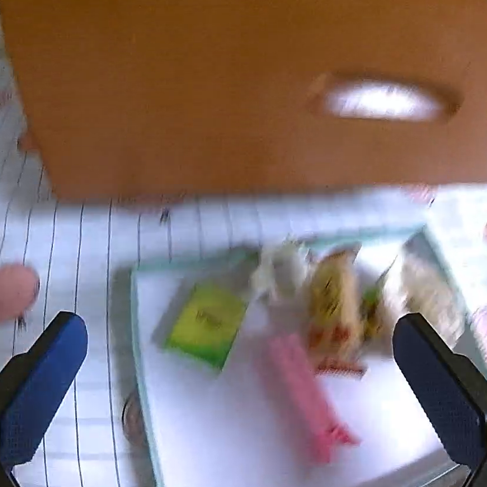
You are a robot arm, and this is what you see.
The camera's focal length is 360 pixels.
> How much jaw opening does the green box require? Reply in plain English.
About 5 cm.
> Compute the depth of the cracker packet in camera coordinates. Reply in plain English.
The camera is 26 cm from the cracker packet.
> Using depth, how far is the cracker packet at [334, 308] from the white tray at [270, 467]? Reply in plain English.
Looks like 13 cm.
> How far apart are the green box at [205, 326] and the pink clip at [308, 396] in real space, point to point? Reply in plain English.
Estimated: 9 cm.
